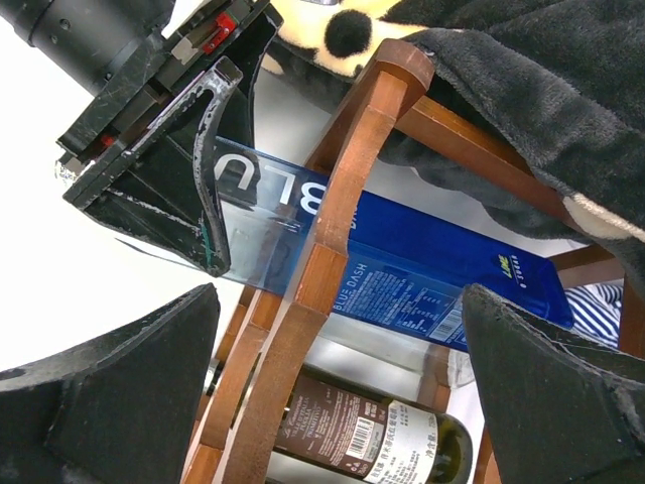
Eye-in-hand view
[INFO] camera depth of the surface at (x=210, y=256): 9.3 inches
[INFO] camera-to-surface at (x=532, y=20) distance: 8.6 inches
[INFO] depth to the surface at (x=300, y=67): 12.7 inches
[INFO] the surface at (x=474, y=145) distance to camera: 9.1 inches
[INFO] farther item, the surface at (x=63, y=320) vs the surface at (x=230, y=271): The surface at (x=63, y=320)
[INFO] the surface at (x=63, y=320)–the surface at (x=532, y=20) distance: 15.7 inches
